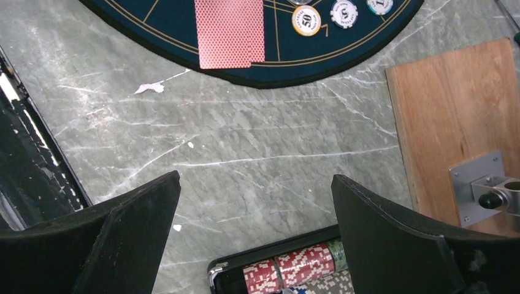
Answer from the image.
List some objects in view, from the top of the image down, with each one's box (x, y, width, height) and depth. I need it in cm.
1. dark blue poker mat: [80, 0, 344, 89], 31.5 cm
2. red playing card: [194, 0, 57, 69], 32.8 cm
3. red playing card: [250, 0, 15, 62], 33.6 cm
4. yellow poker chip: [292, 6, 29, 31], 34.9 cm
5. wooden board: [386, 38, 134, 197], 39.8 cm
6. metal clamp bracket: [449, 151, 56, 76], 41.1 cm
7. red poker chip: [275, 243, 59, 45], 32.8 cm
8. red poker chip: [243, 260, 38, 34], 31.9 cm

